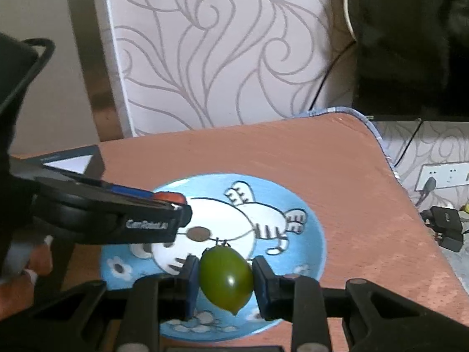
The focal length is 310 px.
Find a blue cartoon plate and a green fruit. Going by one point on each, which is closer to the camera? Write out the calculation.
Blue cartoon plate: pixel (261, 218), depth ≈ 32.3 cm
Green fruit: pixel (224, 274), depth ≈ 13.3 cm
Compare the depths: 13.3 < 32.3
Closer to the camera: green fruit
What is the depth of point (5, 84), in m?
0.086
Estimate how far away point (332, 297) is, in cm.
8.7
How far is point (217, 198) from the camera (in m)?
0.348
